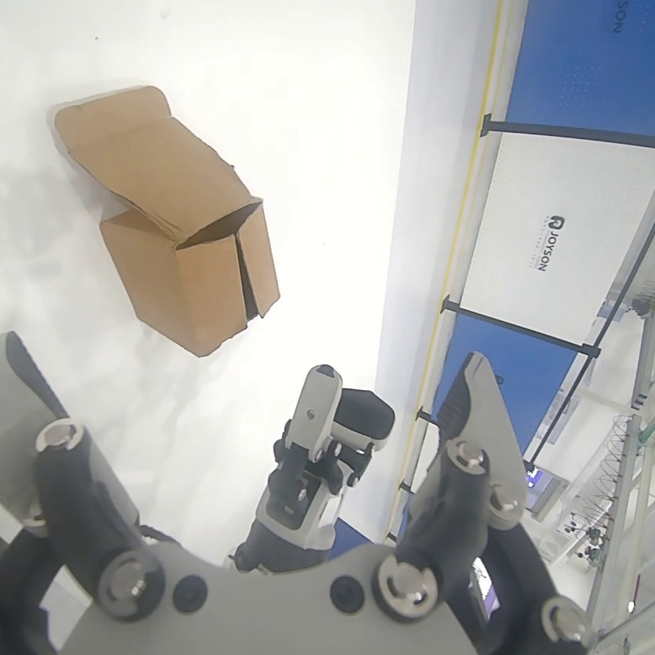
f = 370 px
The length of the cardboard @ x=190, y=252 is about 0.165 meters.
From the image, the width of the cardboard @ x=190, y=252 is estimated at 0.100 meters.
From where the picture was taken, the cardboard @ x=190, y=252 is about 0.211 meters away.
